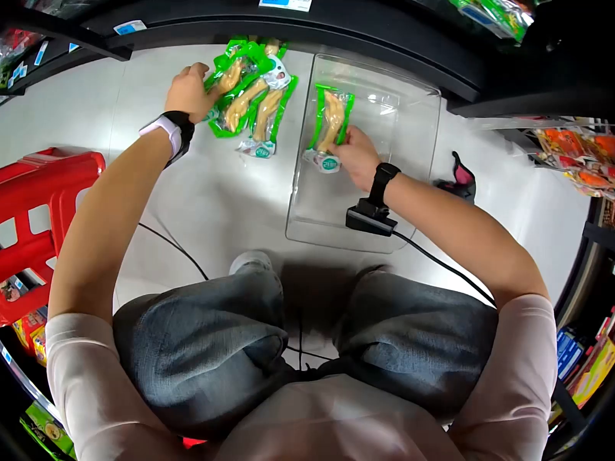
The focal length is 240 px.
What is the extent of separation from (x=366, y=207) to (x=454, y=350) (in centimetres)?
21.1

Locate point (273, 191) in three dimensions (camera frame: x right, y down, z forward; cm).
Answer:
(-6.8, -7.9, 46.5)

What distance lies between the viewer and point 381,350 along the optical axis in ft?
0.729

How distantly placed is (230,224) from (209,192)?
81 millimetres

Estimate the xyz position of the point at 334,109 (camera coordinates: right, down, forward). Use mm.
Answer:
(49, -206, 364)

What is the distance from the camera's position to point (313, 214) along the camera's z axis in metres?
0.467

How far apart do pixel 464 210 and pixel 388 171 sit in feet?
0.383

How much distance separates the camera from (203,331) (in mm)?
179

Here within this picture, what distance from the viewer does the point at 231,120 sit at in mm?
387

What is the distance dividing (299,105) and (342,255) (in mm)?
327

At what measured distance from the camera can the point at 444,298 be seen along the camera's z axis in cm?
25.6

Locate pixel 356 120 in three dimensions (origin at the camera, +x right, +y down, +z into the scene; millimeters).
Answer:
(101, -219, 431)

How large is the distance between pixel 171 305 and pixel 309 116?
1.311 feet

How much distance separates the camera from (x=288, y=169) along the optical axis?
453mm

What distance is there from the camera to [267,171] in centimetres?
45.3

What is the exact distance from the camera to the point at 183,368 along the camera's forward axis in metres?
0.132

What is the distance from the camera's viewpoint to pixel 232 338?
183mm
